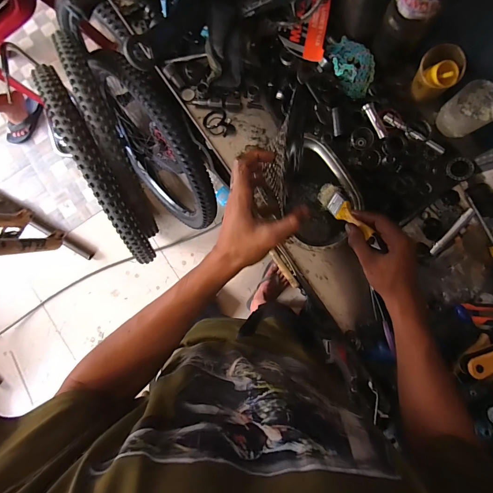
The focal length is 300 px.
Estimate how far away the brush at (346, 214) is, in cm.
49.2
